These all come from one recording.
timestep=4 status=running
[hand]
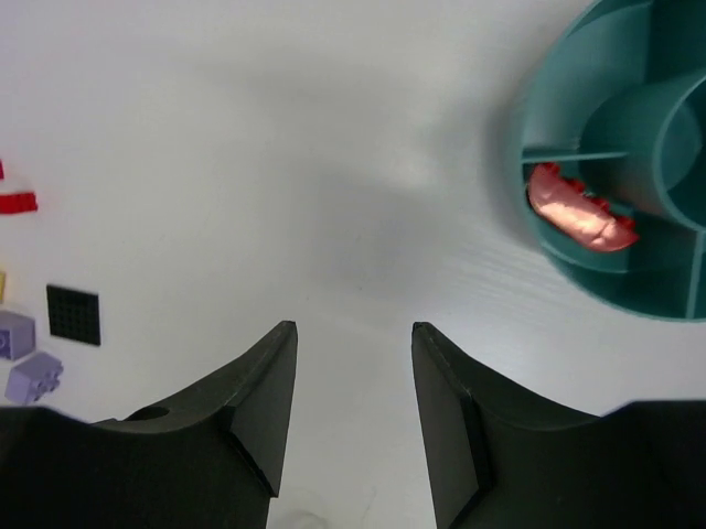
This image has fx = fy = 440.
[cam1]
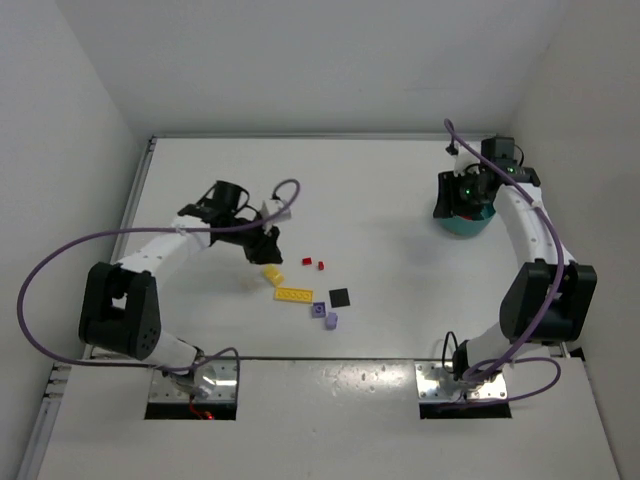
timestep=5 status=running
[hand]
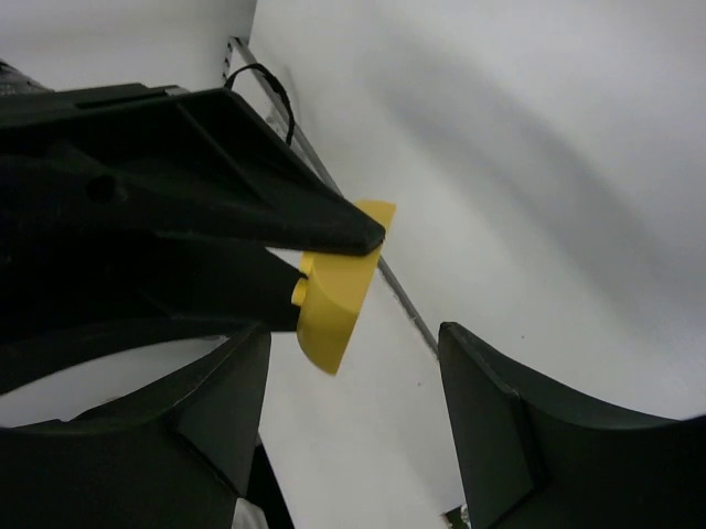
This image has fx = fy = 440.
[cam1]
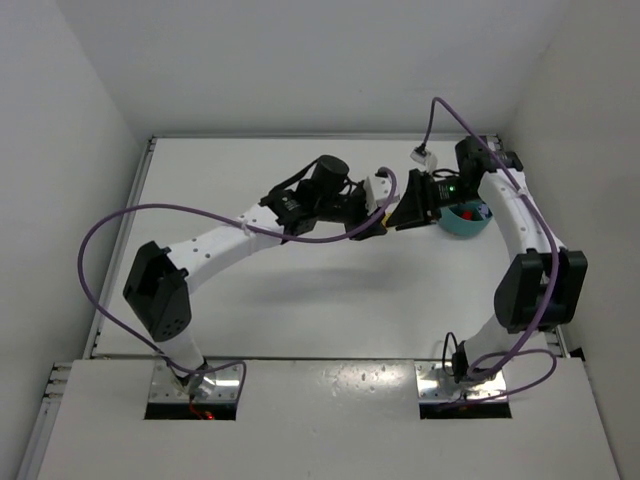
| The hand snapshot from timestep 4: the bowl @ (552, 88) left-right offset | right by 11 cm |
